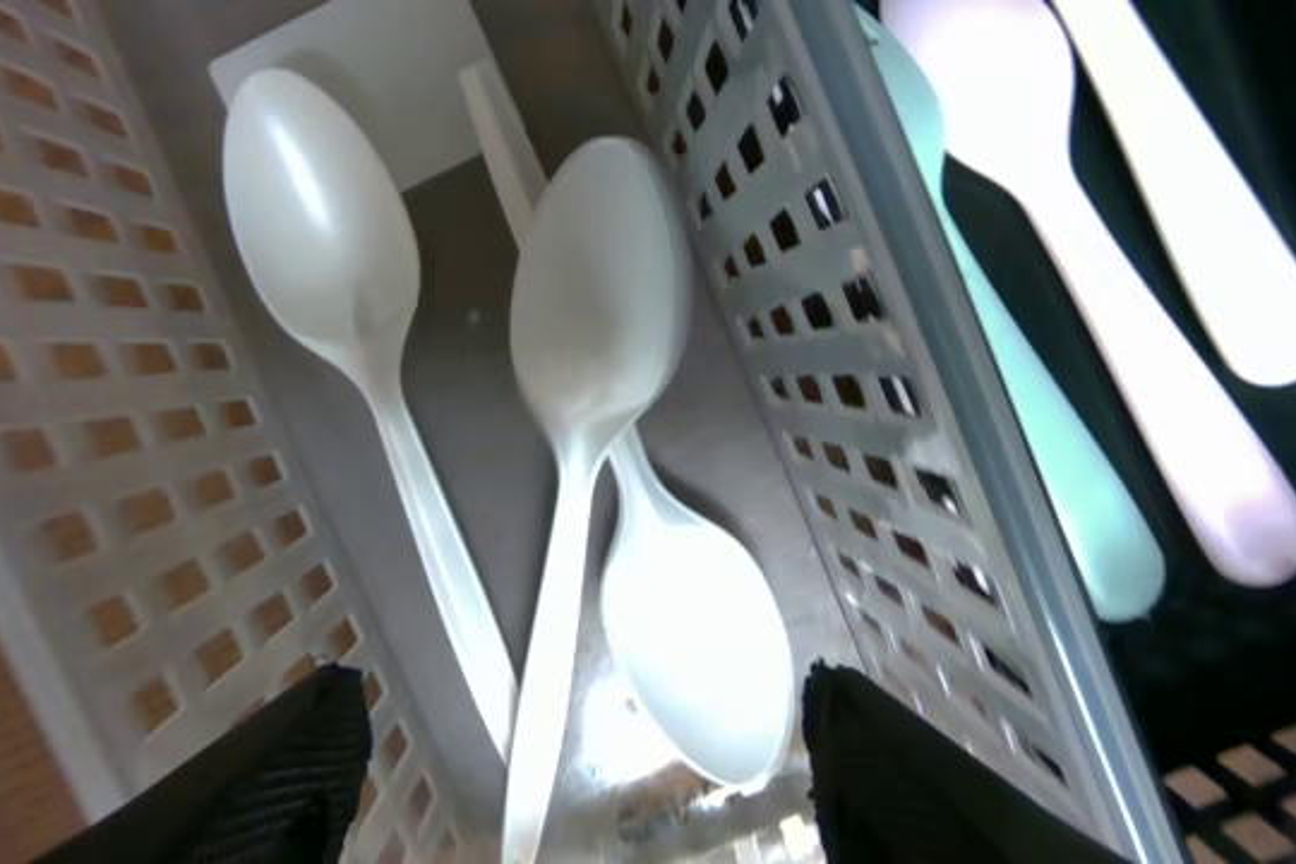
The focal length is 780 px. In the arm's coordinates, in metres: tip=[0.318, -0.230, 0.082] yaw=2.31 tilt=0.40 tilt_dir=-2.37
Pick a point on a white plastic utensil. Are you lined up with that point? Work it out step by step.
White plastic utensil: pixel (1251, 291)
Going straight down, the gripper lands at: (577, 562)
Offset right in the image ≈ 0.147 m
Offset up in the image ≈ 0.061 m
Image right, in the arm's axes = (cos(yaw), sin(yaw)) = (cos(2.31), sin(2.31)) = (-0.674, 0.739)
Image up, in the arm's axes = (-sin(yaw), cos(yaw)) = (-0.739, -0.674)
Move = offset right × image right + offset up × image up = 0.147 × (-0.674, 0.739) + 0.061 × (-0.739, -0.674) = (-0.144, 0.068) m
Target = tip + move = (0.318, -0.230) + (-0.144, 0.068) = (0.174, -0.162) m
Distance to move = √((-0.144)² + 0.068²) = 0.159 m
Lined up (within 0.02 m)? 0.159 ≥ 0.02, so no
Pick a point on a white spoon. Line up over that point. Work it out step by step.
White spoon: pixel (985, 44)
Going straight down, the gripper lands at: (577, 562)
Offset right in the image ≈ 0.084 m
Offset up in the image ≈ 0.111 m
Image right, in the arm's axes = (cos(yaw), sin(yaw)) = (cos(2.31), sin(2.31)) = (-0.674, 0.739)
Image up, in the arm's axes = (-sin(yaw), cos(yaw)) = (-0.739, -0.674)
Move = offset right × image right + offset up × image up = 0.084 × (-0.674, 0.739) + 0.111 × (-0.739, -0.674) = (-0.139, -0.013) m
Target = tip + move = (0.318, -0.230) + (-0.139, -0.013) = (0.179, -0.243) m
Distance to move = √((-0.139)² + (-0.013)²) = 0.140 m
Lined up before the move (within 0.02 m)? 0.140 ≥ 0.02, so no
